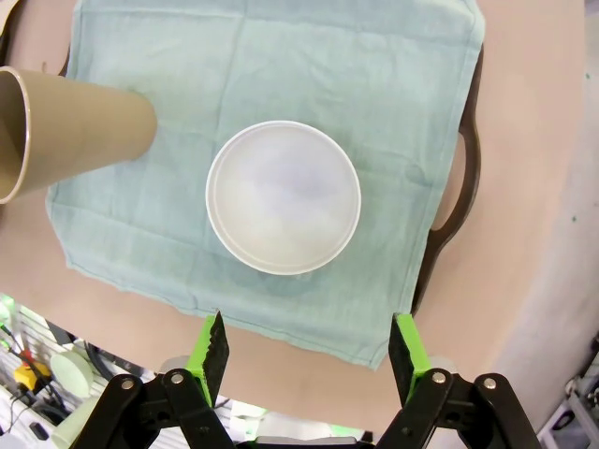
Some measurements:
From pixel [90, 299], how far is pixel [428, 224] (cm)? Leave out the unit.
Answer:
40.0
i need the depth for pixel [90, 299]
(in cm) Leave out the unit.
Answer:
37.1
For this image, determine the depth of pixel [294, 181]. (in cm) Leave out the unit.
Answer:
28.6
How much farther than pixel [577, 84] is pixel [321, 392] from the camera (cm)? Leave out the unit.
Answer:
13.0
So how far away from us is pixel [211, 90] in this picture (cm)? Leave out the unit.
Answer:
27.7
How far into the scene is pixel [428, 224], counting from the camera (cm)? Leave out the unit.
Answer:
27.8
